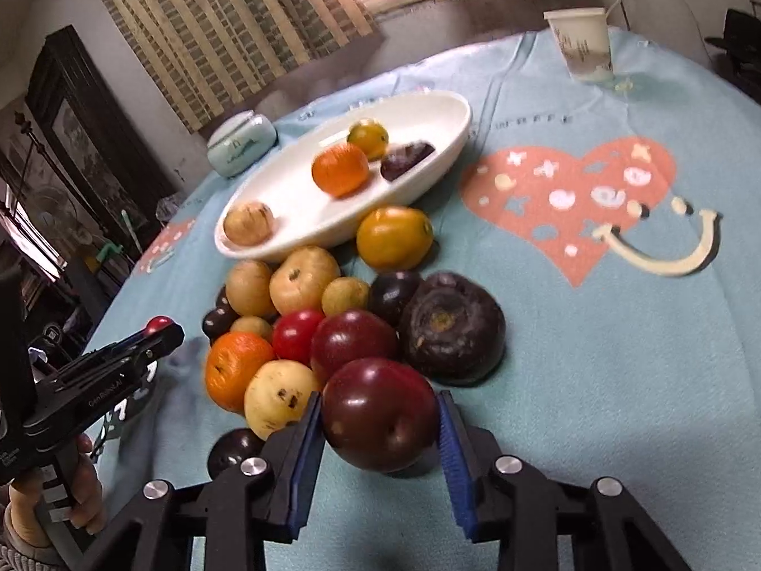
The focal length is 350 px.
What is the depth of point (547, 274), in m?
0.153
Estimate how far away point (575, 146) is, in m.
0.202
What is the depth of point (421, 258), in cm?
18.9
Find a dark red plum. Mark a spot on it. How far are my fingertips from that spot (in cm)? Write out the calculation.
Where the fingertips would meet: pixel (385, 408), depth ≈ 12.9 cm
Dark red plum: pixel (380, 414), depth ≈ 10.1 cm
Forward = object depth - fingertip depth = 10.1 - 12.9 = -2.8 cm
Right of the fingertips ≈ -0.2 cm
Down from the fingertips ≈ -0.6 cm
Straight-line distance = sqrt(forward^2 + right^2 + down^2) = sqrt((-2.8)^2 + (-0.2)^2 + (-0.6)^2) = 2.9 cm
